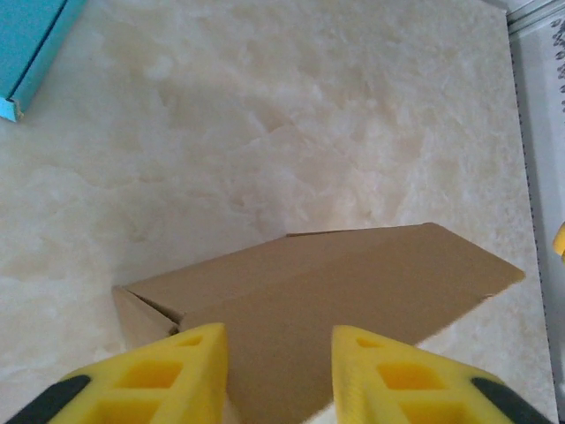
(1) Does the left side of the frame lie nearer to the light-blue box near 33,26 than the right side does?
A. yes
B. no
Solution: A
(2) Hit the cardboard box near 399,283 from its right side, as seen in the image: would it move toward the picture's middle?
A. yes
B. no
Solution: A
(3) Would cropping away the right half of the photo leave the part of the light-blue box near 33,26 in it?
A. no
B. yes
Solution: B
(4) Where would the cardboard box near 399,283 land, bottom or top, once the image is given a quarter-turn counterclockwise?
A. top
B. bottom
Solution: A
